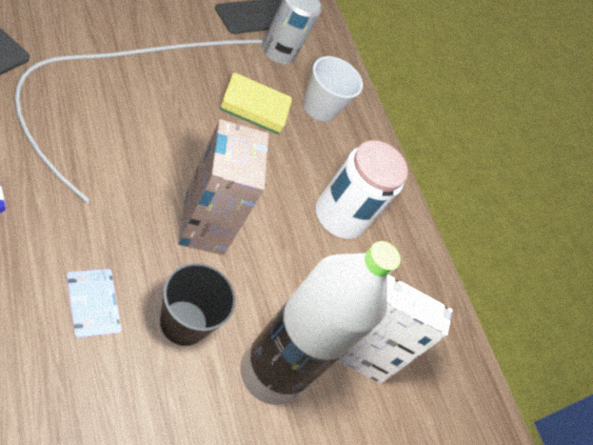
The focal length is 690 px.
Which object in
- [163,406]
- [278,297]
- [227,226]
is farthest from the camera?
[278,297]

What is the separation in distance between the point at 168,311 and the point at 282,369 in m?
0.147

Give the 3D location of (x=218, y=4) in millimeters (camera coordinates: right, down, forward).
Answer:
(-140, -391, 1234)

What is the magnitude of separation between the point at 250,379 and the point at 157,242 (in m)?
0.226

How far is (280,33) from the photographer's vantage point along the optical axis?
1171mm

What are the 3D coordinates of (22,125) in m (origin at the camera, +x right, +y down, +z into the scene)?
(-0.377, -0.134, 0.950)

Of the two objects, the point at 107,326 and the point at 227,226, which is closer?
the point at 107,326

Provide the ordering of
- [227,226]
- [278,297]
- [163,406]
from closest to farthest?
[163,406] < [227,226] < [278,297]

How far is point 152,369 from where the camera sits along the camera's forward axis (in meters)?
0.846

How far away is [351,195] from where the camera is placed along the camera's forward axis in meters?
0.987

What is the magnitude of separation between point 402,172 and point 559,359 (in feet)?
4.930

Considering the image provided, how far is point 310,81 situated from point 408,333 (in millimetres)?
484

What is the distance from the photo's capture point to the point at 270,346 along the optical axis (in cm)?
80.2

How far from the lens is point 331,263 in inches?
28.03

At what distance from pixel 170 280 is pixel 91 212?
17.2 cm

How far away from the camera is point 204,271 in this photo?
86.2 cm

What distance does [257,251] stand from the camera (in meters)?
0.995

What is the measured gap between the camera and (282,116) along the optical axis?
3.673ft

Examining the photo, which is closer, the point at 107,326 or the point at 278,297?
the point at 107,326

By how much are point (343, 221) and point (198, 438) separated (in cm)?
37.6

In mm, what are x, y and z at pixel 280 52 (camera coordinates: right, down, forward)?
(-28, -294, 1198)

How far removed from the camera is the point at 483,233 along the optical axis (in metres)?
2.395
